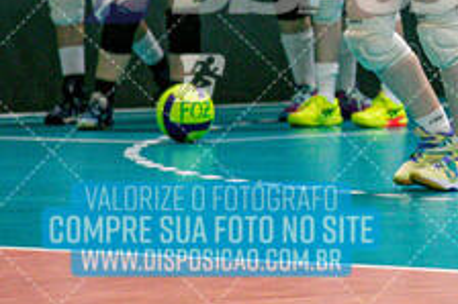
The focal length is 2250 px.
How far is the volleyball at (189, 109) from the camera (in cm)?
1086.7
